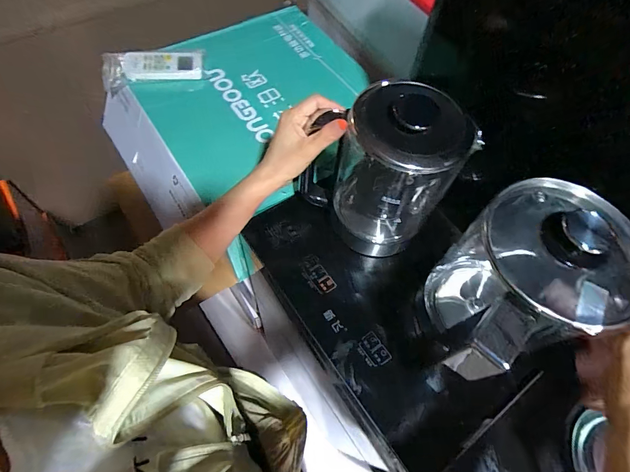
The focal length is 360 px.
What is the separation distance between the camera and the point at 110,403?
193 mm

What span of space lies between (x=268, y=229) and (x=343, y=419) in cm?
85.1

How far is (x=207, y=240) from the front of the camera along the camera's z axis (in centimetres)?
41.9

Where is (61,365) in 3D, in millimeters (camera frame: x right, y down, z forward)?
(-132, 68, 186)

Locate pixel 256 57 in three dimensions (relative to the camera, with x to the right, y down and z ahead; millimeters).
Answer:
(-118, -359, 713)

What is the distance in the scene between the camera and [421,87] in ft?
1.287

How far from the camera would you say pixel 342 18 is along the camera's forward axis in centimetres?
73.7

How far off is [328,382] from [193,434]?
3.134ft

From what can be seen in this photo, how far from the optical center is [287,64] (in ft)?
2.345

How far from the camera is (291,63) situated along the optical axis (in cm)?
71.5

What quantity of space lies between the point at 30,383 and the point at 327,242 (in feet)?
1.280

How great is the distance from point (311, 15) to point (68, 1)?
2.530 ft

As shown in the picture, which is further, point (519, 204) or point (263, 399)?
point (263, 399)

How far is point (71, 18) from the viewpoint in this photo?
1.065m

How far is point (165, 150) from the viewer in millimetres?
578

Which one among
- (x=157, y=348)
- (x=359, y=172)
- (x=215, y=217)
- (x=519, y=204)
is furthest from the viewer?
(x=359, y=172)

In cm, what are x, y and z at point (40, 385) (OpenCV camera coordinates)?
(-13.8, 7.5, 17.9)

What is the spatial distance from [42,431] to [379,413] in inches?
41.78

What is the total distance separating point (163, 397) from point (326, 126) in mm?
296

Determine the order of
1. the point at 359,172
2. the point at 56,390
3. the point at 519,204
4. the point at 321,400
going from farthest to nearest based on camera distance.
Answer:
the point at 321,400
the point at 359,172
the point at 519,204
the point at 56,390

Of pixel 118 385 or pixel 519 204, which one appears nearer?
pixel 118 385

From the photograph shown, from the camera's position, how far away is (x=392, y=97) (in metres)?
0.399

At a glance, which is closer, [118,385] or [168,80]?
[118,385]
